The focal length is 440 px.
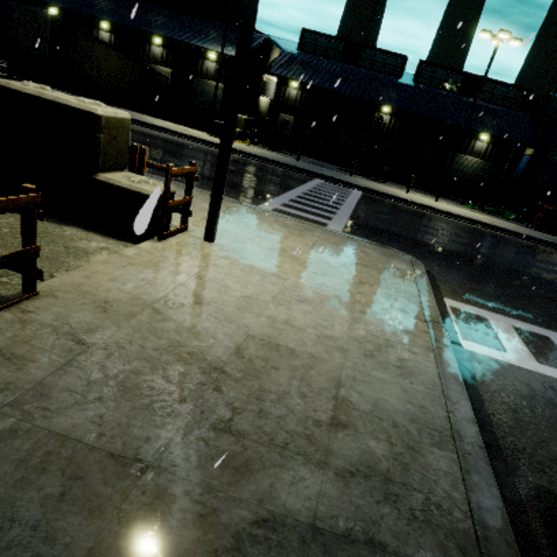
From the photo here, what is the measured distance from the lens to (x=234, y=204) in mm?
12576

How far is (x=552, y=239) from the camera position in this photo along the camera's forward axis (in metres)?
27.3

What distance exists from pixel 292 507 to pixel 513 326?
319 inches

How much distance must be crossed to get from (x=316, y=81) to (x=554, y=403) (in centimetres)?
3843

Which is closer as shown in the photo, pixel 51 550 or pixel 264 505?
pixel 51 550

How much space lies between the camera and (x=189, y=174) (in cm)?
827

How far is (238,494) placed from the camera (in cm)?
299

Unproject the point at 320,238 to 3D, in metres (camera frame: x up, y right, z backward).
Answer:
(0.97, 1.07, -11.34)

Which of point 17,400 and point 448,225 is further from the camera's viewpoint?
point 448,225

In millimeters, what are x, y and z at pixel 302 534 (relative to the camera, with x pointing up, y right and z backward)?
(-1753, 163, -2789)

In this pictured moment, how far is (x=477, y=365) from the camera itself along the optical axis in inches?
271

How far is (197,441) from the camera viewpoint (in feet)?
11.2

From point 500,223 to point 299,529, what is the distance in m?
29.7

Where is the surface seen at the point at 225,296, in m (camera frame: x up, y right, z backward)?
(-0.29, -0.75, -6.31)

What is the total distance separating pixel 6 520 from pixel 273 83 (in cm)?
4673

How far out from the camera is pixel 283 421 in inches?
154

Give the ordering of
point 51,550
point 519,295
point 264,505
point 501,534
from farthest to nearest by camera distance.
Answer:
1. point 519,295
2. point 501,534
3. point 264,505
4. point 51,550

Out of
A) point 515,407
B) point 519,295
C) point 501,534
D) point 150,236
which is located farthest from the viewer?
point 519,295

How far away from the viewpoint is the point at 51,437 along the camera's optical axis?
3.10 m

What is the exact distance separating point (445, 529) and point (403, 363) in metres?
2.69

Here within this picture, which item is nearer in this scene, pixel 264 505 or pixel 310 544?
pixel 310 544

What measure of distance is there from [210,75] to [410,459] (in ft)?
139

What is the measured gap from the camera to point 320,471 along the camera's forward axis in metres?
3.40
